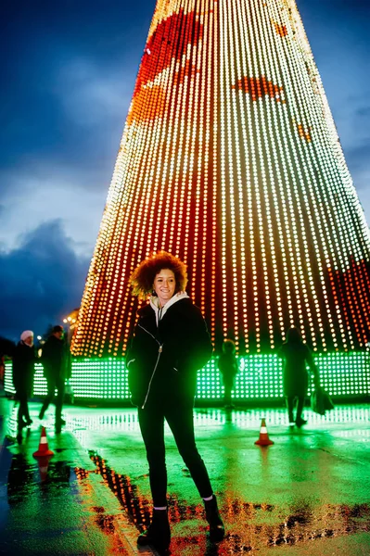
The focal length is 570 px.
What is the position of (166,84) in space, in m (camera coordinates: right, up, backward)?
(-0.56, 5.85, -17.17)

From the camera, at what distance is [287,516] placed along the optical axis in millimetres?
4223

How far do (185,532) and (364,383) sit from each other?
458 inches

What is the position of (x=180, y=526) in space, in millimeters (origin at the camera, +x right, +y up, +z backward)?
(-33, -1775, -4047)

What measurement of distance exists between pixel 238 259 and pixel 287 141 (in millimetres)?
4002

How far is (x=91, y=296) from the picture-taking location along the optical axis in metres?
16.7

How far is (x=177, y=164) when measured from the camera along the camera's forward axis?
52.3 feet

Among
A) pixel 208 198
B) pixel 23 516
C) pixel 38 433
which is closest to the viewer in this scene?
pixel 23 516

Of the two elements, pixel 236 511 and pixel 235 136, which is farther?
pixel 235 136

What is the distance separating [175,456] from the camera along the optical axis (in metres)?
7.03

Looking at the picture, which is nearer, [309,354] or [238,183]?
[309,354]

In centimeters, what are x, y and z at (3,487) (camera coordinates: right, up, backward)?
(-172, -199, -539)

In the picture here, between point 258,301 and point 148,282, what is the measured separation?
10379 mm

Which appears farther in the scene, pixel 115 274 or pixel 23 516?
pixel 115 274

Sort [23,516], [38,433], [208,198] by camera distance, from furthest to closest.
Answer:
1. [208,198]
2. [38,433]
3. [23,516]

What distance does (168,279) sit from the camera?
4199 millimetres

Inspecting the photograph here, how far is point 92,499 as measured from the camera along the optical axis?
15.8ft

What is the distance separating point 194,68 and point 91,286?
725cm

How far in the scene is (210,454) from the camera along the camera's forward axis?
695 cm

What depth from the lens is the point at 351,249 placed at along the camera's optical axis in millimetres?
15898

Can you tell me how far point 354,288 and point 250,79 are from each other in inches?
267

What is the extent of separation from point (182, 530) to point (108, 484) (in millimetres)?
1653

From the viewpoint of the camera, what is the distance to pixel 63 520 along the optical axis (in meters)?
4.20
